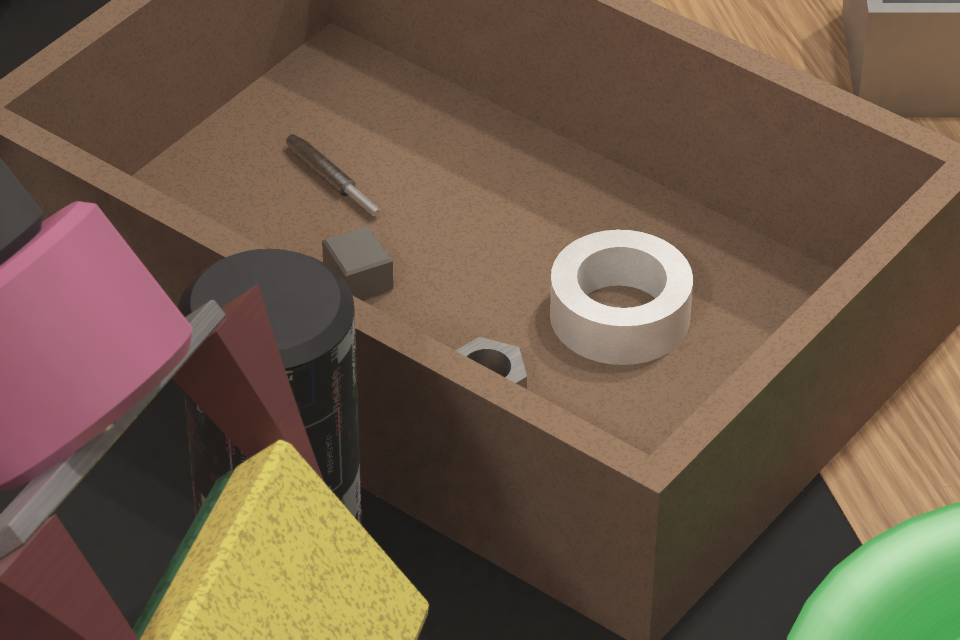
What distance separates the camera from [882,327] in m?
1.032

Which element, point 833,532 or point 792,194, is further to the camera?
point 792,194

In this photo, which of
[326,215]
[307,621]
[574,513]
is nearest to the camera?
[307,621]

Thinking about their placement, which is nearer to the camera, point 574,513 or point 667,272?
point 574,513

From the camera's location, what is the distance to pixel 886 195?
3.523 ft

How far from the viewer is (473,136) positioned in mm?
1167

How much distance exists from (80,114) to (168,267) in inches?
3.87

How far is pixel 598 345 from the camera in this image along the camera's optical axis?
3.516 feet

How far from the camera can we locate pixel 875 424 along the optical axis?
1.059m

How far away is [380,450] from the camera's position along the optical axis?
1016 mm

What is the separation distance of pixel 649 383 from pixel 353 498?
15.5cm

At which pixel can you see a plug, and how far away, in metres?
(329, 172), 1.141 metres

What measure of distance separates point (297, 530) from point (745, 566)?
0.274 metres

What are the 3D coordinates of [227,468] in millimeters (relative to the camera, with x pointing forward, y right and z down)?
(926, -77, 45)

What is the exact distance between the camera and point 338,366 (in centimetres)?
90.8

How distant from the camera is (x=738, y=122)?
3.611 feet

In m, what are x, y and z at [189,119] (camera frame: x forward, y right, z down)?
(1.164, -0.111, -0.077)

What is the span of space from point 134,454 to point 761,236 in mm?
249
